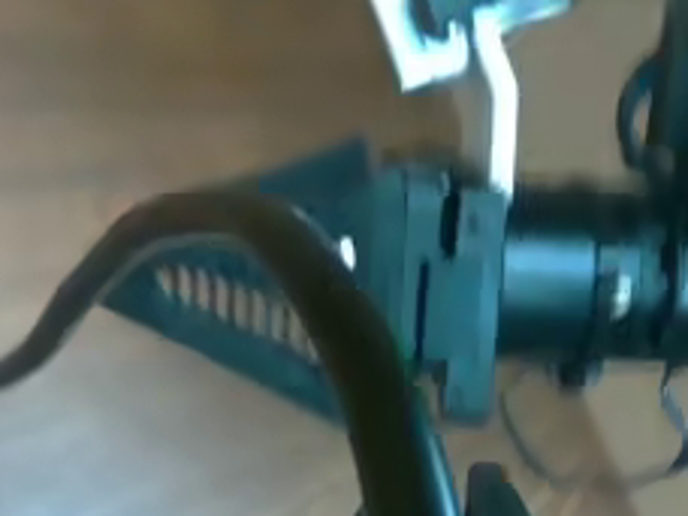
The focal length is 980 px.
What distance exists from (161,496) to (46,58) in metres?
0.261

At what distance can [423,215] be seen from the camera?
0.241 metres

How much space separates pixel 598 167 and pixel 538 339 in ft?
2.104

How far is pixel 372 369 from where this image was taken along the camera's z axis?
0.272ft

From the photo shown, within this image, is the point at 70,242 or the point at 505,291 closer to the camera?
the point at 505,291

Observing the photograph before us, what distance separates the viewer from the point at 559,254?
0.272 meters

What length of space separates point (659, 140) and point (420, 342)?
96mm

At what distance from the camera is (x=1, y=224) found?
1.750 feet

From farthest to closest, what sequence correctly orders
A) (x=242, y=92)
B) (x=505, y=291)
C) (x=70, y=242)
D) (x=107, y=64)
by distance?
(x=242, y=92) > (x=107, y=64) > (x=70, y=242) > (x=505, y=291)

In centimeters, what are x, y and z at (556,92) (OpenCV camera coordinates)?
(20.0, -15.5, 89.4)

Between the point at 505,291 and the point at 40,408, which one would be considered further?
the point at 40,408

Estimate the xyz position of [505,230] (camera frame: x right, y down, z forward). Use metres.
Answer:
(0.045, -0.008, 0.271)

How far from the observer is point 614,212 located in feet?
0.911

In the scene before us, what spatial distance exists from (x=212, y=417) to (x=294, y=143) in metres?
0.240

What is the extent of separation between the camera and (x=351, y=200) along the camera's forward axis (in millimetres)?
245

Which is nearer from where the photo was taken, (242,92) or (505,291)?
(505,291)

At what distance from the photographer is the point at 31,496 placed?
49.5cm

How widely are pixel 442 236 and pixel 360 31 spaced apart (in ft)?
2.180

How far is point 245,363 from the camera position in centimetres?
25.5

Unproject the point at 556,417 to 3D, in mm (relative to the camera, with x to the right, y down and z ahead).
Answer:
(195, 145, 896)

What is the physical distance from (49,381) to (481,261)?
335 mm

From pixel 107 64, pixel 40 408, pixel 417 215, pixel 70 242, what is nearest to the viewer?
pixel 417 215

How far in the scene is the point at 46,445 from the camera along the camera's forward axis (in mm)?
510
